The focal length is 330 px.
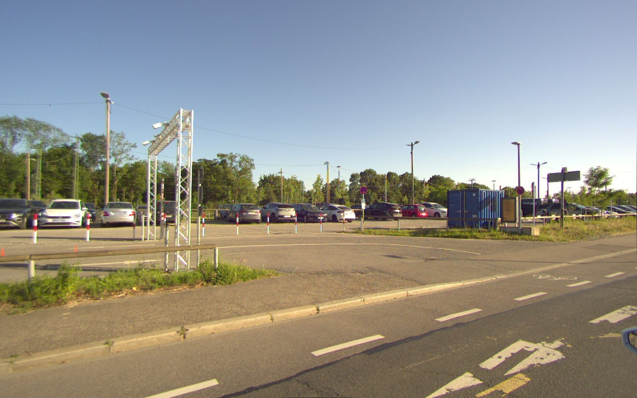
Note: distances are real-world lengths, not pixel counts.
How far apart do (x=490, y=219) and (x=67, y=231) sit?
848 inches

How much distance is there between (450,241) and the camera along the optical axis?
13.9m

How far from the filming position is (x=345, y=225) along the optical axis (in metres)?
20.7

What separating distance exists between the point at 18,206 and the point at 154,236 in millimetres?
9396

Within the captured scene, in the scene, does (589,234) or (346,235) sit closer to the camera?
(346,235)

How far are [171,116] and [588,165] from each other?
28052 millimetres

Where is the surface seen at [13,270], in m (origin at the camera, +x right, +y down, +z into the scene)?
(-6.53, 1.41, 6.94)

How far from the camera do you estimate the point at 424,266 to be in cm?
875

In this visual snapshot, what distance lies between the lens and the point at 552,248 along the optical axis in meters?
12.7

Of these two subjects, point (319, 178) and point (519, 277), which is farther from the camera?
point (319, 178)

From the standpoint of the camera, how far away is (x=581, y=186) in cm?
2169

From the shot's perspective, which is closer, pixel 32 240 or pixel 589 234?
pixel 32 240

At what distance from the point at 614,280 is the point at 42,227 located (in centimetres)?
2235

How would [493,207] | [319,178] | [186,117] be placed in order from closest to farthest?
[186,117] → [493,207] → [319,178]

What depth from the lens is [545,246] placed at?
42.1ft

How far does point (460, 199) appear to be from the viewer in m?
19.4

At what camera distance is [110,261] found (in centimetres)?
805

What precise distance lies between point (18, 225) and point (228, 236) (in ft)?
38.6

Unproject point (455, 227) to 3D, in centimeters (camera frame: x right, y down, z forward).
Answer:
(769, 141, 1871)

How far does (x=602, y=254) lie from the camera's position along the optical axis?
11462 millimetres

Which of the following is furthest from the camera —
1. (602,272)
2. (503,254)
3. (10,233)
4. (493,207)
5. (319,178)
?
(319,178)

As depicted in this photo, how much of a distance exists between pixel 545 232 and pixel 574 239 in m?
1.35

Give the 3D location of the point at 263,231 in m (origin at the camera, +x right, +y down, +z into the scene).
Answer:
(-2.90, 1.44, 16.56)
